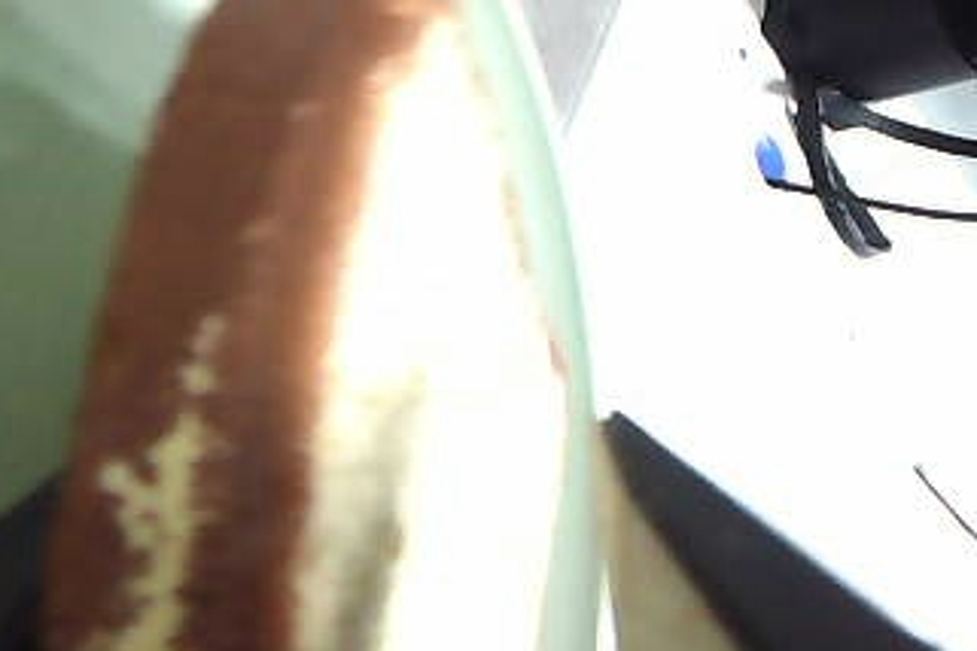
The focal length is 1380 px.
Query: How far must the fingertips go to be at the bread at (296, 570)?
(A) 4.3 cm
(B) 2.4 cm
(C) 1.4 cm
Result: A
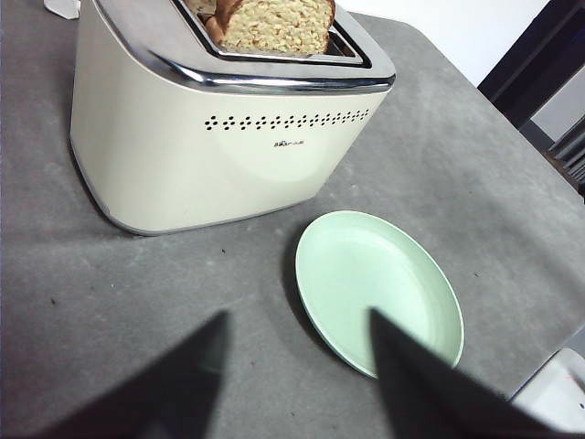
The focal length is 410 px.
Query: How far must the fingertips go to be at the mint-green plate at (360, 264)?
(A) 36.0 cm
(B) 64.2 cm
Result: A
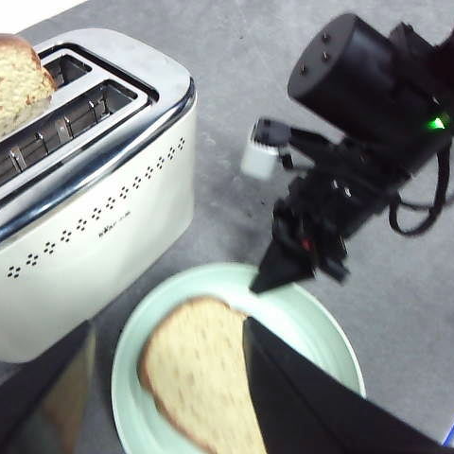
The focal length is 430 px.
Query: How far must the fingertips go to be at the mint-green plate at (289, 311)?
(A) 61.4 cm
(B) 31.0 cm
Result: B
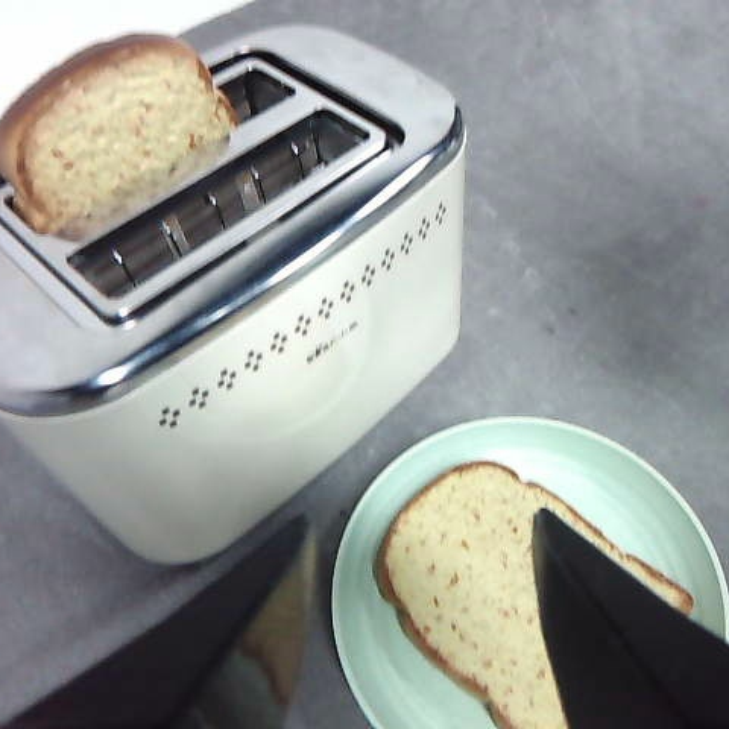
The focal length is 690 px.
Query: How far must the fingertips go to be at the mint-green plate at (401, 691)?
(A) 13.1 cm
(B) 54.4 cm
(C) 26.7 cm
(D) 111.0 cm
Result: C
